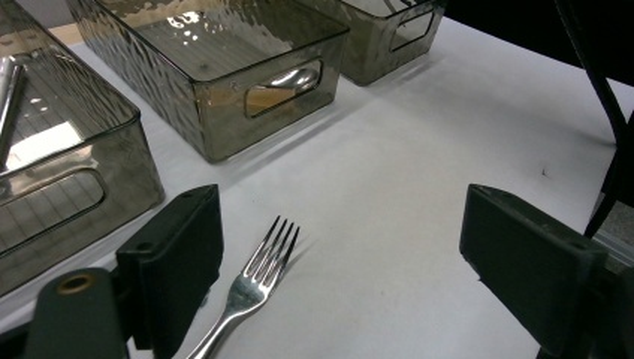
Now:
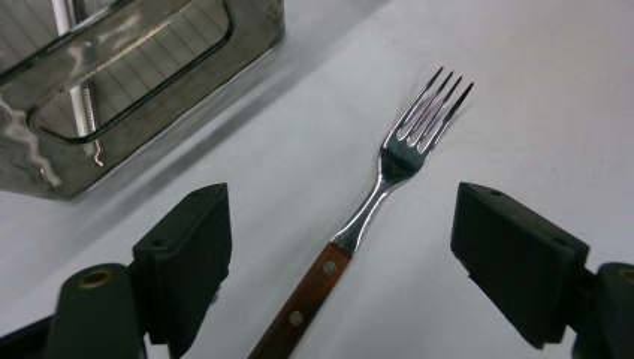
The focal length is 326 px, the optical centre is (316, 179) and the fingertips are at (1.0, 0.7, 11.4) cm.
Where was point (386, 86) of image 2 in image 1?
[242, 234]
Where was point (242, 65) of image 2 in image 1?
[123, 221]
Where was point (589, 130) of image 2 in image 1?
[408, 259]
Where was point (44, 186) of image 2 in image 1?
out of view
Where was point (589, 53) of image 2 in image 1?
[401, 203]
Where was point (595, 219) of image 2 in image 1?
[422, 334]
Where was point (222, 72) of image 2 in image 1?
[103, 226]
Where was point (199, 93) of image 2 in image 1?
[78, 245]
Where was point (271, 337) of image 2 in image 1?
out of view
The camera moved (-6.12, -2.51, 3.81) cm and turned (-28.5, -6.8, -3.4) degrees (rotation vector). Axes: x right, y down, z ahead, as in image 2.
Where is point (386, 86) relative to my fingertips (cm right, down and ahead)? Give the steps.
Same point in image 1: (242, 234)
Lens distortion: small
Without the rotation = (242, 234) rotated by (28.5, 6.8, 3.4) degrees = (282, 64)
Parallax in x = 282 − 386 = -104 px
Pixels from centre = 282 − 316 = -34 px
Depth = (focal length × move right − pixels from centre × move ahead) ÷ parallax = (326 × (-6.12) − (-34) × 3.81) ÷ (-104) = (-1995.12 − (-129.54)) ÷ (-104) = -1865.58 ÷ (-104) = 17.9 cm
Right of the camera = (x − centre x) × depth ÷ focal length = (386 − 316) × 17.9 ÷ 326 = 3.8 cm
Down from the camera = (y − centre y) × depth ÷ focal length = (86 − 179) × 17.9 ÷ 326 = -5.1 cm
Offset = (right, down, depth) − fingertips = (3.8, -5.1, 17.9) − (1.0, 0.7, 11.4) = (2.8, -5.8, 6.5) cm
Between the fingers? no
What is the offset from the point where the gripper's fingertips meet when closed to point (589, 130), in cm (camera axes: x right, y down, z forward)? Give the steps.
Same point in image 1: (408, 259)
Lens distortion: small
Without the rotation = (408, 259) rotated by (28.5, 6.8, 3.4) degrees = (452, 100)
Parallax in x = 452 − 589 = -137 px
Pixels from centre = 452 − 316 = 136 px
Depth = (focal length × move right − pixels from centre × move ahead) ÷ parallax = (326 × (-6.12) − 136 × 3.81) ÷ (-137) = (-1995.12 − 518.16) ÷ (-137) = -2513.28 ÷ (-137) = 18.3 cm
Right of the camera ≈ 15.5 cm
Down from the camera ≈ -2.8 cm
Offset = (right, down, depth) − fingertips = (15.5, -2.8, 18.3) − (1.0, 0.7, 11.4) = (14.5, -3.5, 6.9) cm
Between the fingers? no
